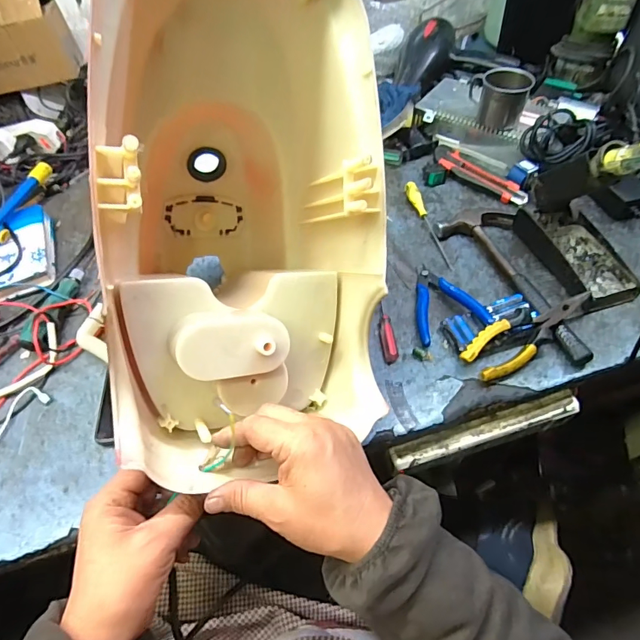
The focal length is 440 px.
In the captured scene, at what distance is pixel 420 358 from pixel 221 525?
29.0 centimetres

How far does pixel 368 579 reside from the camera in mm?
283

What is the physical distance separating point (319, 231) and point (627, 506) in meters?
1.168

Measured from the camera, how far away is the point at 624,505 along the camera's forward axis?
1107 mm

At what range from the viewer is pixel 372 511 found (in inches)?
11.97

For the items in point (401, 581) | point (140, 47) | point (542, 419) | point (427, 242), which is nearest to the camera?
point (401, 581)

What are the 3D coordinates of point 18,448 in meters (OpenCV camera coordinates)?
(-0.304, 0.130, 0.437)

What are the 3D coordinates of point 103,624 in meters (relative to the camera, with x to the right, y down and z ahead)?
(-0.141, 0.198, 0.279)

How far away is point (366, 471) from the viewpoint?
0.328 metres

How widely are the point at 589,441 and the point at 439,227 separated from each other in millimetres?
901

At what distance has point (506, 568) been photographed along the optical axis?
51.2cm

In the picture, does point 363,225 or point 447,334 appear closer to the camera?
point 363,225

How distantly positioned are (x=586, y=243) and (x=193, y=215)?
0.490 m

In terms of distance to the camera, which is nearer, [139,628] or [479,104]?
[139,628]

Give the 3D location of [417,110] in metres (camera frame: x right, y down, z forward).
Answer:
(0.156, -0.337, 0.711)

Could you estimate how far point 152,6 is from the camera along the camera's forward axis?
1.046 ft

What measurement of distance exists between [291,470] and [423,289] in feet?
0.993

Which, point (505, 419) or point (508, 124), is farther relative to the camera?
point (508, 124)

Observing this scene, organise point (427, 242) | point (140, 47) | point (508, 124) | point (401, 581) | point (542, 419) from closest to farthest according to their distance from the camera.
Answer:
point (401, 581) → point (140, 47) → point (542, 419) → point (427, 242) → point (508, 124)

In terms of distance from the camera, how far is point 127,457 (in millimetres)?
312

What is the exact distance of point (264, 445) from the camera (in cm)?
31.6

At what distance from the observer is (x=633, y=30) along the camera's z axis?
2.218 ft

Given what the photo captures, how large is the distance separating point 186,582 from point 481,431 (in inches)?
15.56
